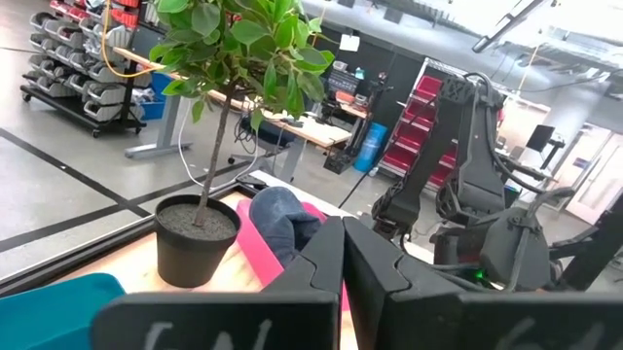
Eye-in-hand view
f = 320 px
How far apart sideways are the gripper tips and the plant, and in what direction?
Left: 91 mm.
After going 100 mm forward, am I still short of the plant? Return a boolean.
True
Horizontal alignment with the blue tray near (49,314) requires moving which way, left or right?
Left.
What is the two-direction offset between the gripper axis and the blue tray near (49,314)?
Left: 282 mm; down: 185 mm.
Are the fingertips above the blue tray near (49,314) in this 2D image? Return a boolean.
True.
